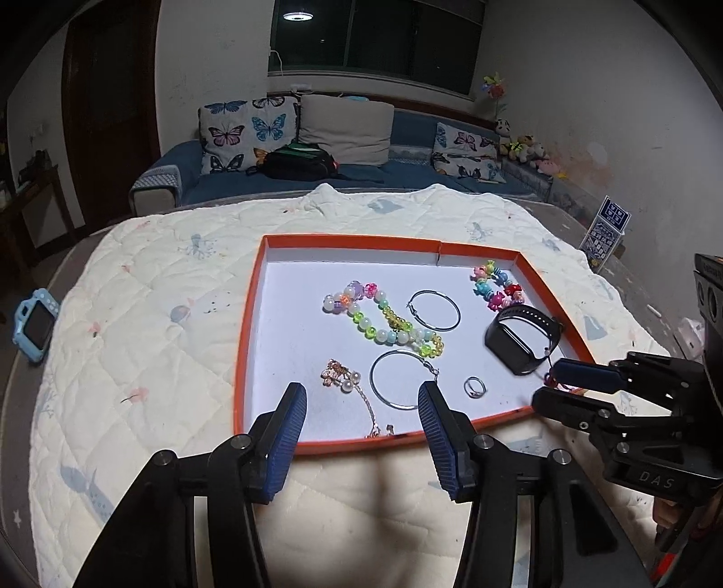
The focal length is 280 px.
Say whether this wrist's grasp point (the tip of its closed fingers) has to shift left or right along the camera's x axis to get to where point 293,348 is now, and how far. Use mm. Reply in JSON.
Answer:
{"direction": "left", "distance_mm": 50}

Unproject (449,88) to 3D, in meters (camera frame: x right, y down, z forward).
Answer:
(0.899, -2.320, 2.043)

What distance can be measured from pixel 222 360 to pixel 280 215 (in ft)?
0.717

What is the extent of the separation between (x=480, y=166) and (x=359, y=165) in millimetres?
927

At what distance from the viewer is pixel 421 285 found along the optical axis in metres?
0.268

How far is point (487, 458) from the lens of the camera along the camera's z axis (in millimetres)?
67

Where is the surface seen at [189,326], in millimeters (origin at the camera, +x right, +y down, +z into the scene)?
(-145, 10, 201)

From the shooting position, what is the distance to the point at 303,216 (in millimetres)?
336

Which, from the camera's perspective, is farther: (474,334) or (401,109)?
(401,109)

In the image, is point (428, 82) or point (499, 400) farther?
point (428, 82)

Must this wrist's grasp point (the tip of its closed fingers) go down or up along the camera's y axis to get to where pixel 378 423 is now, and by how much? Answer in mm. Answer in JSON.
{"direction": "down", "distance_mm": 35}

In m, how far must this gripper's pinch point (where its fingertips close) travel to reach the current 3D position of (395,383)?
0.067

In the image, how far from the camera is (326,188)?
1.219 feet

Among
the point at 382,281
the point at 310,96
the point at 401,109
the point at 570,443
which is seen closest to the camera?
the point at 570,443

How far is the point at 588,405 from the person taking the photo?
0.108m

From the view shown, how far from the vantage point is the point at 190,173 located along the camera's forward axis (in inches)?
42.83

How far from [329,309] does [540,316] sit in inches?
8.37

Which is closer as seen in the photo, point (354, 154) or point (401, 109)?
point (354, 154)

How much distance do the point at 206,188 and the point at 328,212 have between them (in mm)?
1196

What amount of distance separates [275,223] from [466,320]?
247mm

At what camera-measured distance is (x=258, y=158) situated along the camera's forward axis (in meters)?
1.332

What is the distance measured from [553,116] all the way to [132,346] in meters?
2.633

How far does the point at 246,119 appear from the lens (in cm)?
120.6

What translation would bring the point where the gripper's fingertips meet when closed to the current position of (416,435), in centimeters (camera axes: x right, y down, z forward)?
(3.0, 3.2, 1.1)

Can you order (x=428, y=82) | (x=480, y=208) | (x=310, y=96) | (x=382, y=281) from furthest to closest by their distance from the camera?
1. (x=428, y=82)
2. (x=310, y=96)
3. (x=480, y=208)
4. (x=382, y=281)

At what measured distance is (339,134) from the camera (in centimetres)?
145.2

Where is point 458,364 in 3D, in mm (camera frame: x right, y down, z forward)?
(76, 40, 210)
